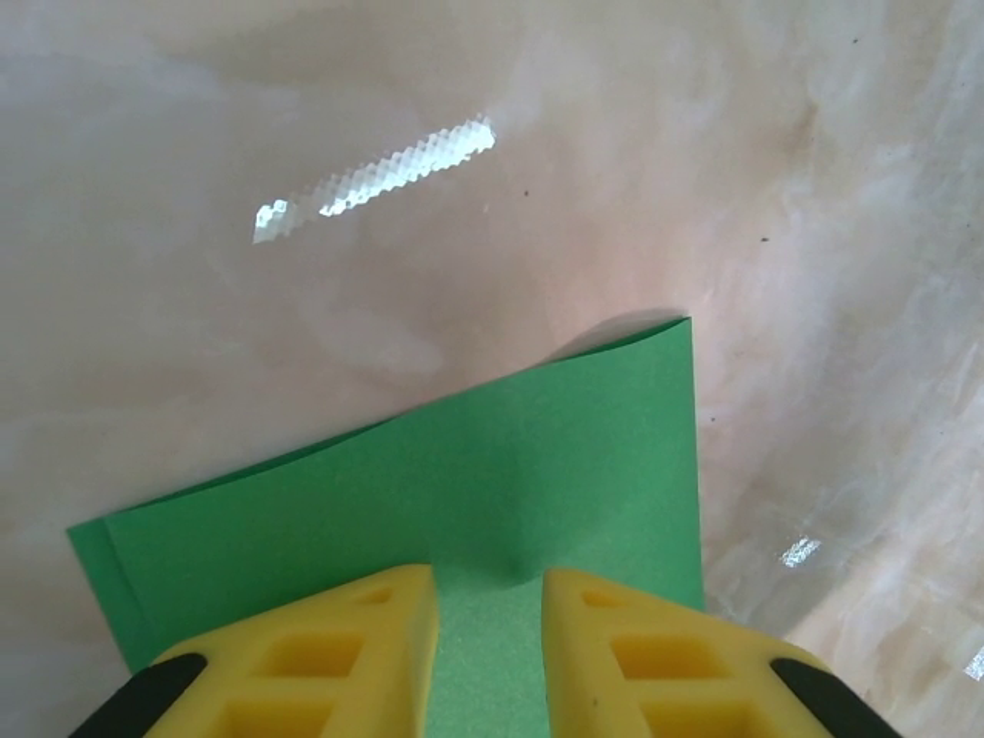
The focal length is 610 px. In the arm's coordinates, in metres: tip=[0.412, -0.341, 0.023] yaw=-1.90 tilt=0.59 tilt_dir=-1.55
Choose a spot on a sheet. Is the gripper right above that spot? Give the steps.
Sheet: pixel (509, 460)
Going straight down, the gripper lands at: (471, 579)
Gap right in the picture ≈ 0.006 m
Gap up in the picture ≈ 0.019 m
Picture right, in the arm's axes = (cos(yaw), sin(yaw)) = (cos(-1.90), sin(-1.90)) = (-0.323, -0.946)
Picture up, in the arm's axes = (-sin(yaw), cos(yaw)) = (0.946, -0.323)
Move = gap right × picture right + gap up × picture up = 0.006 × (-0.323, -0.946) + 0.019 × (0.946, -0.323) = (0.016, -0.012) m
Target = tip + move = (0.412, -0.341) + (0.016, -0.012) = (0.428, -0.353) m
Length of the move = √(0.016² + (-0.012)²) = 0.02000 m
Lined up (within 0.02 m)? 0.02000 ≥ 0.02, so no
